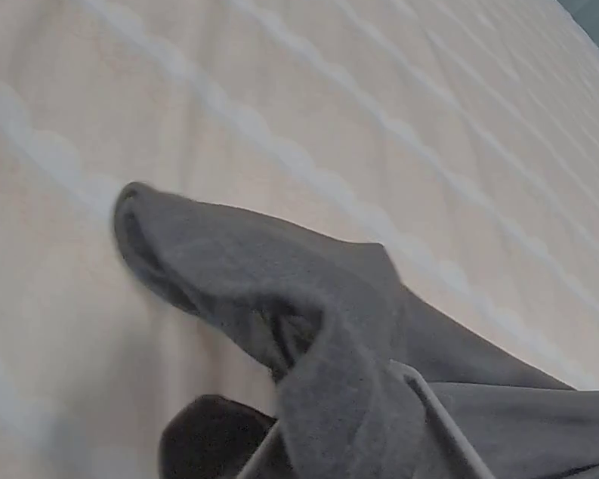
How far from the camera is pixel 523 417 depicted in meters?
0.178

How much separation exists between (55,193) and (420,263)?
0.178 m

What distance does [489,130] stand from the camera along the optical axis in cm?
30.9

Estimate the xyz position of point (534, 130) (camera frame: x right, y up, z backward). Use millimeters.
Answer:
(248, 111, -358)

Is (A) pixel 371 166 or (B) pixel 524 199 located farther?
(B) pixel 524 199

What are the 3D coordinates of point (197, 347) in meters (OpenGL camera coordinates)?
(-0.038, -0.040, -0.146)

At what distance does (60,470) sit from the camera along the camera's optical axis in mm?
110

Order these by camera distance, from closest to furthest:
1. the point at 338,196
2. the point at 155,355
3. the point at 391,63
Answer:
the point at 155,355, the point at 338,196, the point at 391,63

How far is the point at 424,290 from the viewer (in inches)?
8.16

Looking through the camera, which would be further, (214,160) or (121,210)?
(214,160)

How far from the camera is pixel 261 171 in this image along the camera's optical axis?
0.614 feet

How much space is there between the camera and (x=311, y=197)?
195 millimetres

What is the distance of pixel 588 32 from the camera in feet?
3.833

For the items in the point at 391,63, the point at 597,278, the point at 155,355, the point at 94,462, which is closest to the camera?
the point at 94,462

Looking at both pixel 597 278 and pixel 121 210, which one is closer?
pixel 121 210

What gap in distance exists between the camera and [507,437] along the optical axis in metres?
0.171

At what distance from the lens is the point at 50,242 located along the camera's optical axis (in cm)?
13.3

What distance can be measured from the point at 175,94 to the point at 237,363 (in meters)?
0.123

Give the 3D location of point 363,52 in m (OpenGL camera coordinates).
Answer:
(0.044, 0.135, -0.261)

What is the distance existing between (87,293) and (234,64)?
137 mm

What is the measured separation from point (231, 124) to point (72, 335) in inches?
4.56

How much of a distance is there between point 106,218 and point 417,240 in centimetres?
15.9

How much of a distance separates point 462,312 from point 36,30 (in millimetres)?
263
